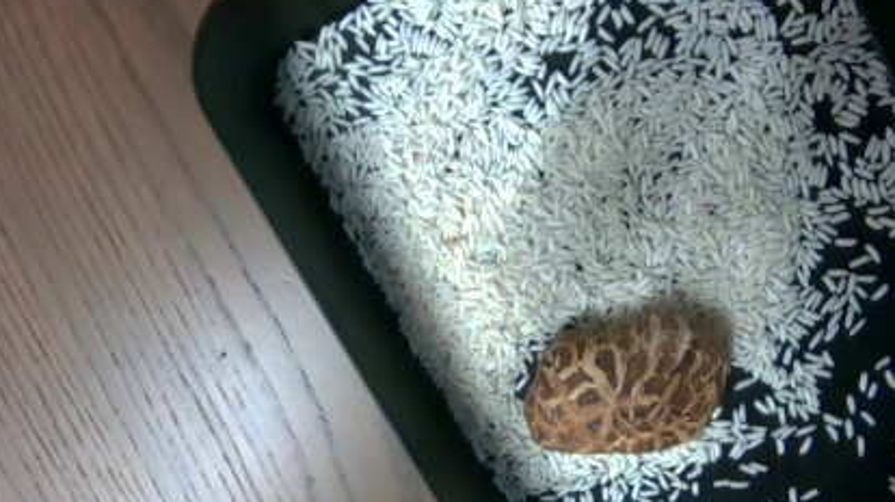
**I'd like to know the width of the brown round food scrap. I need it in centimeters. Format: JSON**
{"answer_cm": 4.3}

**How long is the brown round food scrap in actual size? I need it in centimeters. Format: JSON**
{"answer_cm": 6.4}

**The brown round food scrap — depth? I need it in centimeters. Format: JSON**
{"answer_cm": 20.7}

